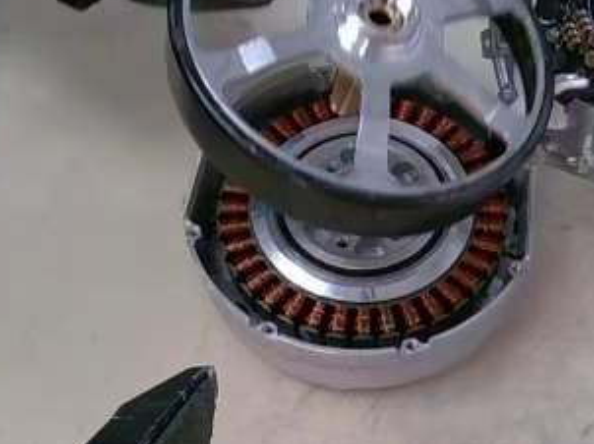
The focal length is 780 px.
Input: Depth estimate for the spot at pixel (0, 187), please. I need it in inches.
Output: ~9.6 in
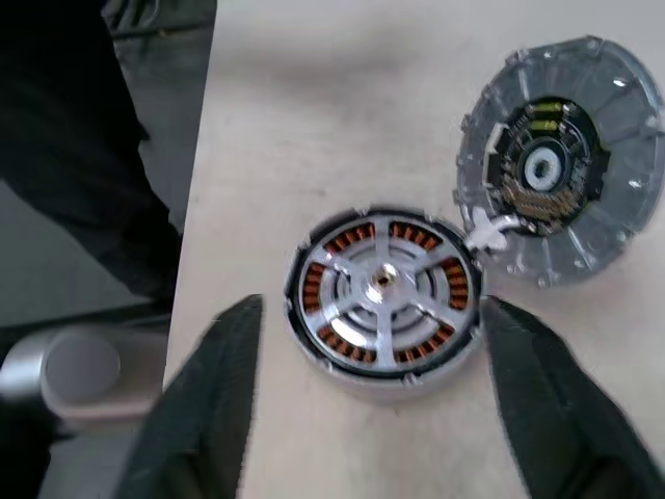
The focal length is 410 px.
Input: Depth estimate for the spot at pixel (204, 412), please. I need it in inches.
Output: ~2.6 in
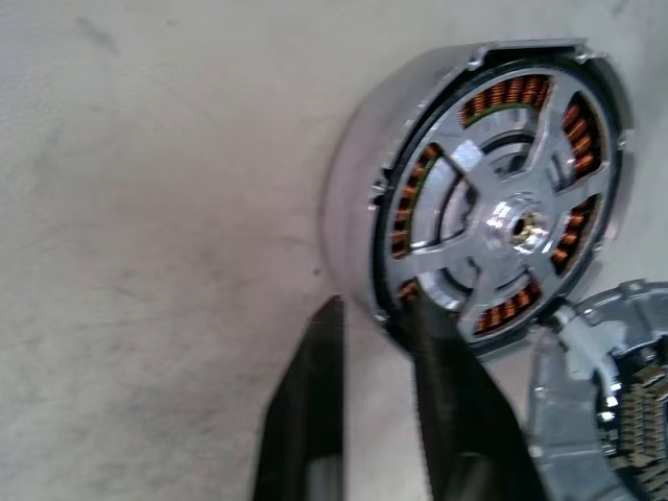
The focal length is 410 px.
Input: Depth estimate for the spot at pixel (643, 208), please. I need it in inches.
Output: ~7.4 in
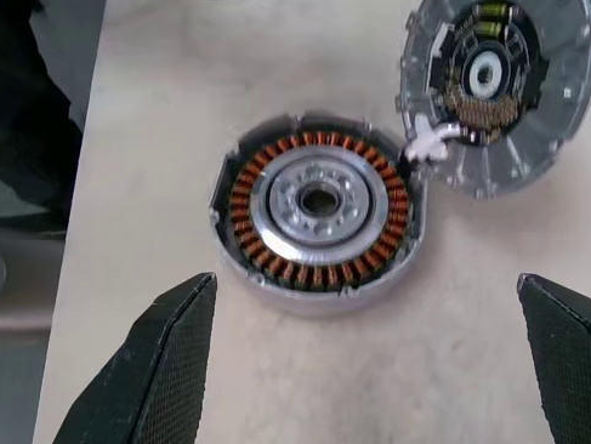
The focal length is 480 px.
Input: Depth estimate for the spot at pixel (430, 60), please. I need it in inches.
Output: ~7.1 in
